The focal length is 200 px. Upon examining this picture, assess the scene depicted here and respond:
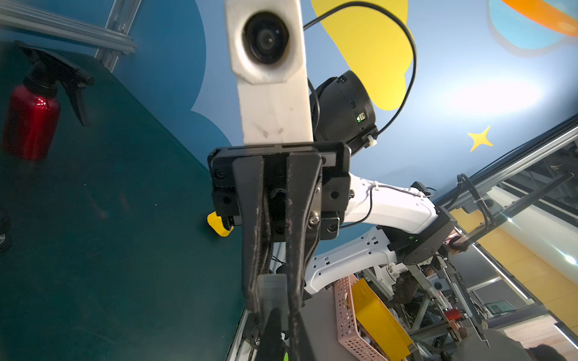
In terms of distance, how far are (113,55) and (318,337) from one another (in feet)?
3.012

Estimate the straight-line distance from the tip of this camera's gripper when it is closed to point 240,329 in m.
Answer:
0.405

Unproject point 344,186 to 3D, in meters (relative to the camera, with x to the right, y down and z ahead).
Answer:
(0.040, -0.005, 0.136)

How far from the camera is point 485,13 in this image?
0.430 meters

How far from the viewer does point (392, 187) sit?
0.329 metres

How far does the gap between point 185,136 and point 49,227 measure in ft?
1.279

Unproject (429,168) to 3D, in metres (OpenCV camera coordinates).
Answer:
(0.408, -0.071, 0.573)

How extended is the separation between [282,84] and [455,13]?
1.916 ft

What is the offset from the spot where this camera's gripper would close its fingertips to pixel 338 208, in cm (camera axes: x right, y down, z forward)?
(3.8, -4.1, 4.7)

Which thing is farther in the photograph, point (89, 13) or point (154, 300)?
point (89, 13)

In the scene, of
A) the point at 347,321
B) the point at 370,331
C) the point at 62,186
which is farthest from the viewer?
the point at 370,331

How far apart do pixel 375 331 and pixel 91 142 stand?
91.1 centimetres

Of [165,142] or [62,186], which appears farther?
[165,142]

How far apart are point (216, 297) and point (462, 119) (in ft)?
2.348

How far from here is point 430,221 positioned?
1.123ft

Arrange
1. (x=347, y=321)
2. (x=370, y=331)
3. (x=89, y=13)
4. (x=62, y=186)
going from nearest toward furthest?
1. (x=62, y=186)
2. (x=89, y=13)
3. (x=347, y=321)
4. (x=370, y=331)

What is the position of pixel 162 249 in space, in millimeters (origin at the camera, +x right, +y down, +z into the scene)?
(-245, 101, 403)

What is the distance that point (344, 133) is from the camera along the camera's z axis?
0.201 metres

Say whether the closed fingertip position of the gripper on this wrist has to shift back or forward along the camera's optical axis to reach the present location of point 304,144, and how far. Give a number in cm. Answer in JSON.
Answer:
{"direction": "forward", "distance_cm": 3.4}

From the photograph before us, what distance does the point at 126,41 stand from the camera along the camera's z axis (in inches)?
20.38

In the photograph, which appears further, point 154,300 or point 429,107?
point 429,107

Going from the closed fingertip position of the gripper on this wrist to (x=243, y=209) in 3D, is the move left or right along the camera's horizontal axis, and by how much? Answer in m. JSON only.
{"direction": "left", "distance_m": 0.020}

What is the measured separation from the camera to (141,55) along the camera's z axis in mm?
547

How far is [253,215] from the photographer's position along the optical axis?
97 mm

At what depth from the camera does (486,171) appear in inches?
21.61

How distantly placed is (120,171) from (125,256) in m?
0.180

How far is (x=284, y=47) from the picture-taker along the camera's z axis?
9.0 cm
